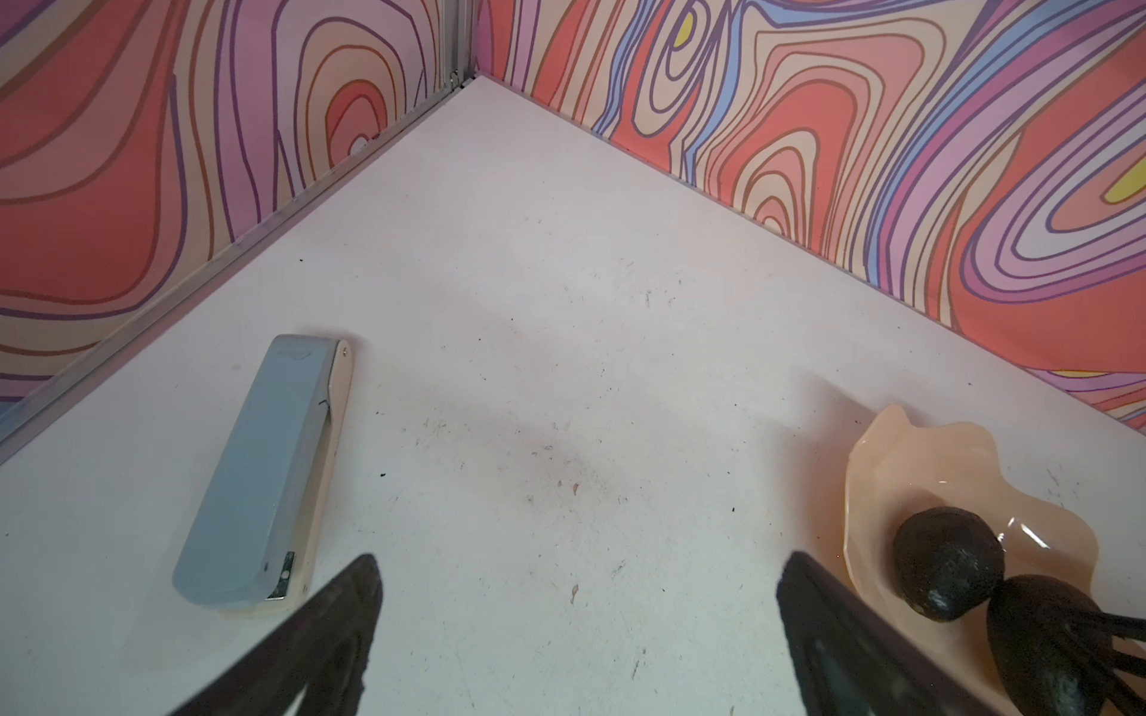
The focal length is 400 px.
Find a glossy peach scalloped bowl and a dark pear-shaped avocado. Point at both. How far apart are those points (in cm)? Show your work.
Glossy peach scalloped bowl: pixel (913, 468), depth ≈ 35.9 cm
Dark pear-shaped avocado: pixel (945, 548), depth ≈ 29.9 cm
Offset in the image plane ≈ 4.7 cm
Depth offset = 35.9 - 29.9 = 6.0 cm
Total distance = sqrt(offset in the image plane^2 + depth offset^2) = sqrt(4.7^2 + 6.0^2) = 7.6 cm
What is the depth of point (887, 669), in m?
0.06
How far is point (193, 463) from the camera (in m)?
0.24
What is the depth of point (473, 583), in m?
0.25
